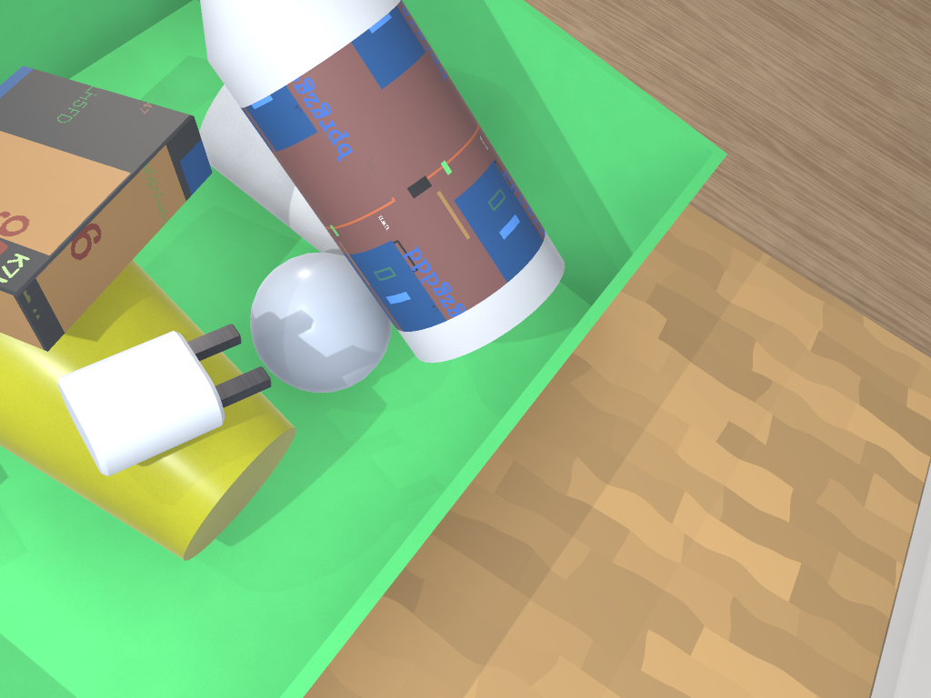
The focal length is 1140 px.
[INFO] range to the box located at column 82, row 194: 347mm
[INFO] depth at the point at column 381, row 665: 430mm
[INFO] depth of the plug located at column 153, row 397: 345mm
[INFO] the ball located at column 318, row 324 depth: 433mm
[INFO] camera distance the point at column 52, row 4 minus the point at column 122, row 316: 91mm
[INFO] the point at column 315, row 117 distance from viewpoint: 377mm
